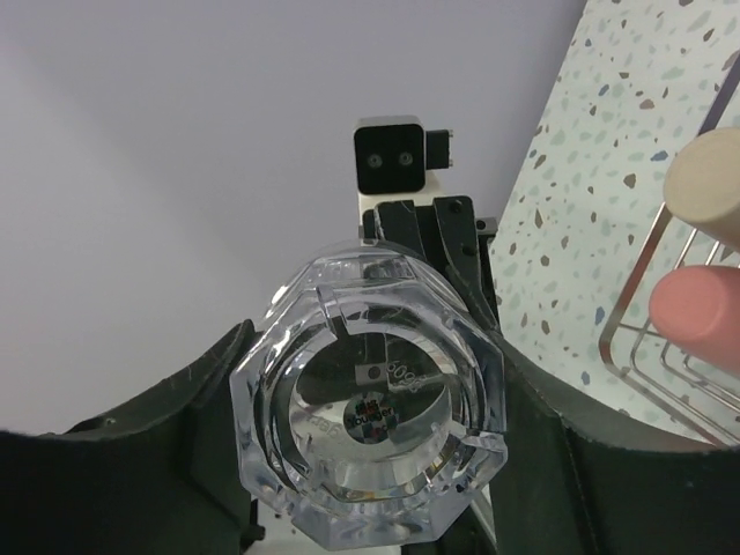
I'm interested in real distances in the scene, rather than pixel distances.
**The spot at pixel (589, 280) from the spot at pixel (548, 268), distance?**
7.3 cm

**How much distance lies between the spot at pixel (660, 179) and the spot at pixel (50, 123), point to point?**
71.5 cm

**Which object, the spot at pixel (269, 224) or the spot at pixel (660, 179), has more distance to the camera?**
The spot at pixel (269, 224)

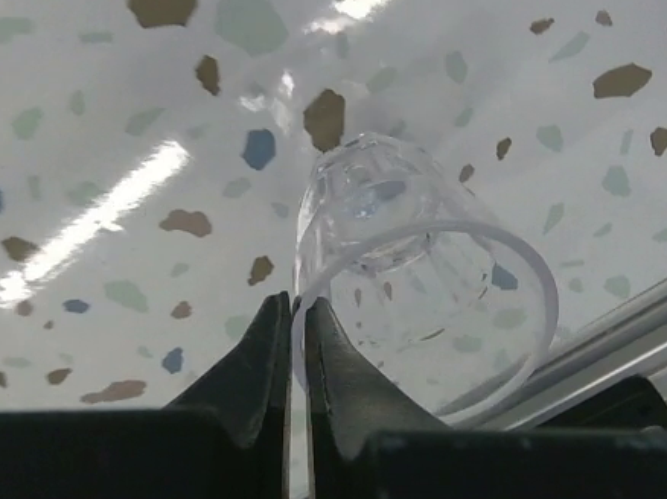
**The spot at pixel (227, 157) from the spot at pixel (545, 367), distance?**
19.1 cm

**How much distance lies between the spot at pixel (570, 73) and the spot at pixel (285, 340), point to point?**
15.8 cm

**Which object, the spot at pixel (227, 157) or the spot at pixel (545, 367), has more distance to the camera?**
The spot at pixel (545, 367)

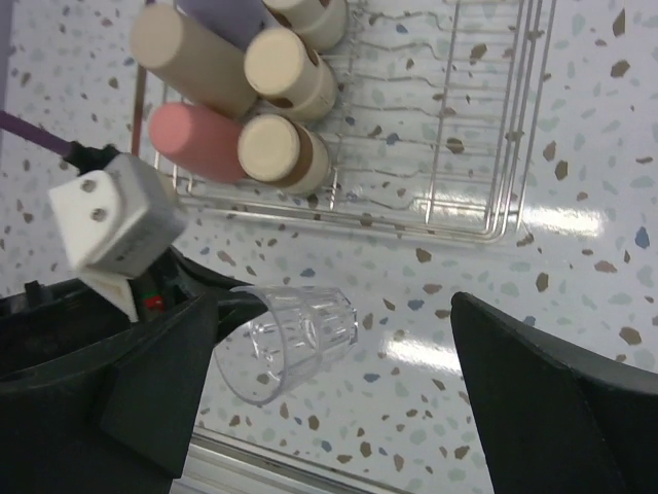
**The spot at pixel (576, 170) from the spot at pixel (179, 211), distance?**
40.4 cm

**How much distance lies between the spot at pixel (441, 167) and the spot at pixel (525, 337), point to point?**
38.3 cm

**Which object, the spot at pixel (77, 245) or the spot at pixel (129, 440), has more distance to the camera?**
The spot at pixel (77, 245)

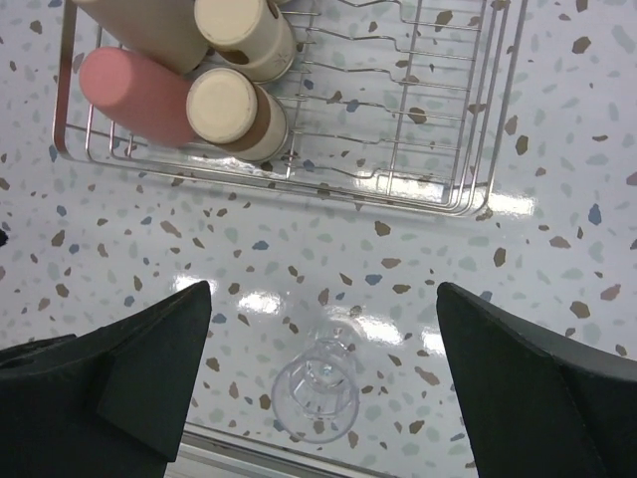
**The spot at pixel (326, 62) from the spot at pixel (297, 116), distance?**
6.7 cm

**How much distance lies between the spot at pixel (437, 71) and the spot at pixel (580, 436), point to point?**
41.9 cm

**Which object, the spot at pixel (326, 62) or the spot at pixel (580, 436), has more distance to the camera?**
The spot at pixel (326, 62)

